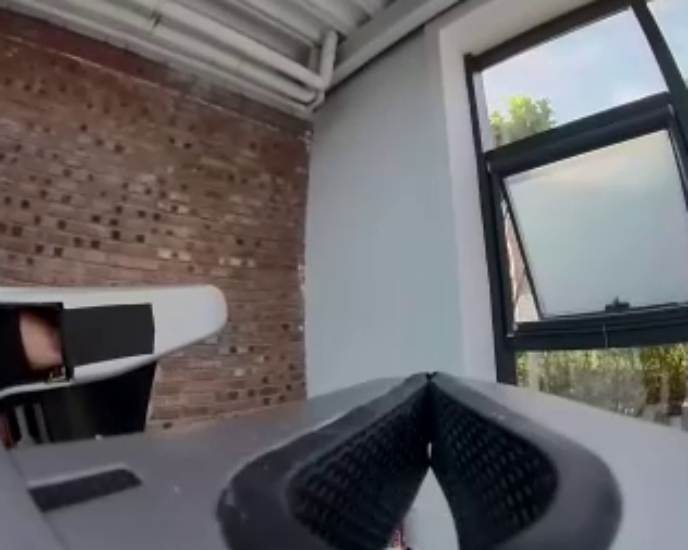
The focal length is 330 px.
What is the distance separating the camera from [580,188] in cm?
117.7

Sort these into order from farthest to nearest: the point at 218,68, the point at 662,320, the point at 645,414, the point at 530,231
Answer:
the point at 218,68 → the point at 530,231 → the point at 645,414 → the point at 662,320

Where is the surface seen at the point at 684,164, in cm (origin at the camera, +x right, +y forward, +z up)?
(118.1, 71.2, 34.9)

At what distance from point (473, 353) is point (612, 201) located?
35.67 inches

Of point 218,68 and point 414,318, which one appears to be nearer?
point 414,318

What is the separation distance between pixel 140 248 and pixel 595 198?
2.153m

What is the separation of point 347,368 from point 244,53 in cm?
173.7

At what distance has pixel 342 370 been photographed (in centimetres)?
176.9

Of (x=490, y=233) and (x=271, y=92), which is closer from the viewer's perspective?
(x=490, y=233)

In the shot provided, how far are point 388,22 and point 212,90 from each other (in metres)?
1.122

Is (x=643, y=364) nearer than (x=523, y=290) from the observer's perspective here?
Yes

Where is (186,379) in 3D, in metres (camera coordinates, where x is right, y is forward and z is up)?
(-0.799, 1.674, -0.531)

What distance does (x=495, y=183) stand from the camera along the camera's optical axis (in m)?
1.370

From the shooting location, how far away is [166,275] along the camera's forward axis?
5.434ft

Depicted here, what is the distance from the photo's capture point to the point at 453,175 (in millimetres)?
1262

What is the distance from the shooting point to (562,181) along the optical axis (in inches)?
48.32

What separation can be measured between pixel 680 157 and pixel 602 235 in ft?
1.677

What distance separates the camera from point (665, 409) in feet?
2.994

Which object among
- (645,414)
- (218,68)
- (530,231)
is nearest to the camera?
(645,414)

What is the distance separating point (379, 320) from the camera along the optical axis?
5.111 feet

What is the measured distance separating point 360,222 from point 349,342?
619mm

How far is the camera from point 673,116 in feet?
2.337

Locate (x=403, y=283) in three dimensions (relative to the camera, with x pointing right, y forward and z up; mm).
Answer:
(259, 1444, -42)
